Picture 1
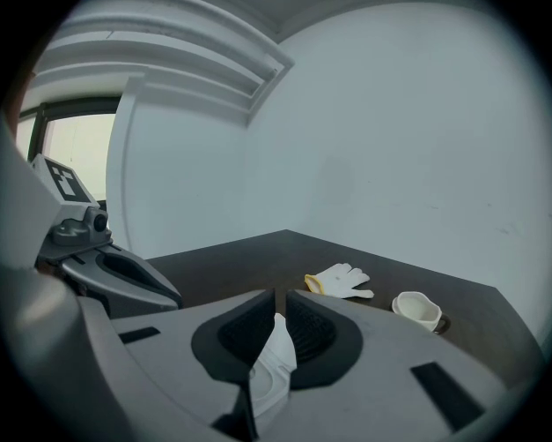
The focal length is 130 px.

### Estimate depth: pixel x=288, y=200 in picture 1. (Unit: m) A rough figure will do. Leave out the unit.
0.88

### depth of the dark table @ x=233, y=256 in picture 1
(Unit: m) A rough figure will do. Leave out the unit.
0.48

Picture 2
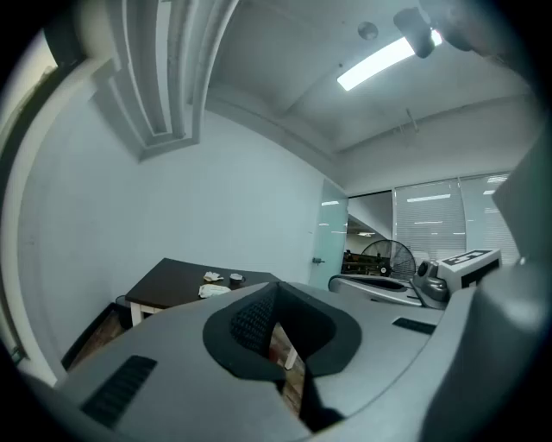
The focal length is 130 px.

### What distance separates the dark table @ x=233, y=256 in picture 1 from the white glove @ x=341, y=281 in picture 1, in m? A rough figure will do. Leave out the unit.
0.37

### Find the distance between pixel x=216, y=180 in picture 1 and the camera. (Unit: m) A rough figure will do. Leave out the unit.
1.09

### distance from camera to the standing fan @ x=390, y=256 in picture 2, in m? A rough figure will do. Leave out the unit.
1.69

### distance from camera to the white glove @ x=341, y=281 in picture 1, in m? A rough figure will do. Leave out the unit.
0.32

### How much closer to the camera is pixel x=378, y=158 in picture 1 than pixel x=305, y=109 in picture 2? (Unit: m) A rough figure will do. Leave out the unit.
1.74

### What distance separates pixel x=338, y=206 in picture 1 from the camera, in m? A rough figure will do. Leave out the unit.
0.65

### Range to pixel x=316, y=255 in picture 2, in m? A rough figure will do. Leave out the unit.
2.32

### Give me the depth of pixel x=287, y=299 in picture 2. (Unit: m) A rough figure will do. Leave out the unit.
0.09

